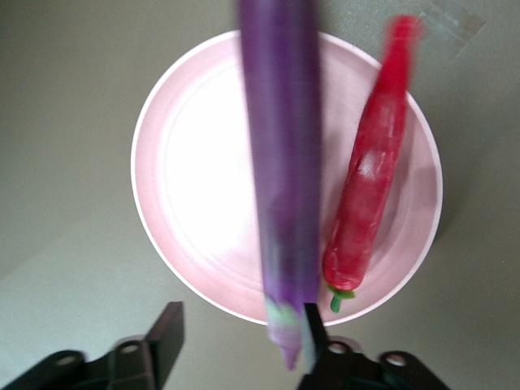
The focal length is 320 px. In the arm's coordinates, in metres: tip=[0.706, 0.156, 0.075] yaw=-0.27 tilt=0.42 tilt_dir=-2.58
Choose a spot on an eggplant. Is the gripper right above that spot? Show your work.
Eggplant: at (283, 162)
Spot straight below the gripper: (260, 280)
Offset right in the picture: about 0.015 m
Offset up in the picture: about 0.077 m
Picture right, in the arm's axes = (cos(yaw), sin(yaw)) = (cos(-0.27), sin(-0.27)) = (0.964, -0.267)
Picture up, in the arm's axes = (-sin(yaw), cos(yaw)) = (0.267, 0.964)
Move = offset right * picture right + offset up * picture up = 0.015 * (0.964, -0.267) + 0.077 * (0.267, 0.964) = (0.035, 0.070) m
Goal = tip + move = (0.706, 0.156) + (0.035, 0.070) = (0.741, 0.226) m
Length of the move = sqrt(0.035^2 + 0.070^2) = 0.078 m
Lined up (within 0.02 m)? 0.078 >= 0.02, so no
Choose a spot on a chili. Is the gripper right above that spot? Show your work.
Chili: at (369, 183)
Spot straight below the gripper: (260, 280)
Offset right in the picture: about 0.057 m
Offset up in the picture: about 0.060 m
Picture right, in the arm's axes = (cos(yaw), sin(yaw)) = (cos(-0.27), sin(-0.27)) = (0.964, -0.267)
Picture up, in the arm's axes = (-sin(yaw), cos(yaw)) = (0.267, 0.964)
Move = offset right * picture right + offset up * picture up = 0.057 * (0.964, -0.267) + 0.060 * (0.267, 0.964) = (0.071, 0.043) m
Goal = tip + move = (0.706, 0.156) + (0.071, 0.043) = (0.777, 0.199) m
Length of the move = sqrt(0.071^2 + 0.043^2) = 0.083 m
Lined up (within 0.02 m)? 0.083 >= 0.02, so no
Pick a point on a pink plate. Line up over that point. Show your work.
Pink plate: at (203, 162)
Spot straight below the gripper: (260, 280)
Offset right in the picture: about -0.053 m
Offset up in the picture: about 0.060 m
Picture right, in the arm's axes = (cos(yaw), sin(yaw)) = (cos(-0.27), sin(-0.27)) = (0.964, -0.267)
Picture up, in the arm's axes = (-sin(yaw), cos(yaw)) = (0.267, 0.964)
Move = offset right * picture right + offset up * picture up = -0.053 * (0.964, -0.267) + 0.060 * (0.267, 0.964) = (-0.035, 0.072) m
Goal = tip + move = (0.706, 0.156) + (-0.035, 0.072) = (0.671, 0.228) m
Length of the move = sqrt((-0.035)^2 + 0.072^2) = 0.080 m
Lined up before the move (within 0.02 m)? 0.080 >= 0.02, so no
